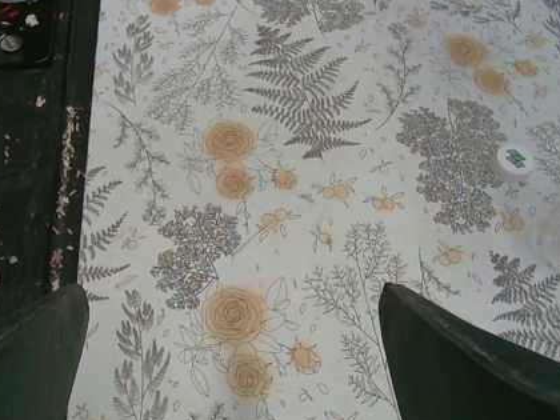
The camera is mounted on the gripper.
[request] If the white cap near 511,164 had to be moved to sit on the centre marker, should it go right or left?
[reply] left
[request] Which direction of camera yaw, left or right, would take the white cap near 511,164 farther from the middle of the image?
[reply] left
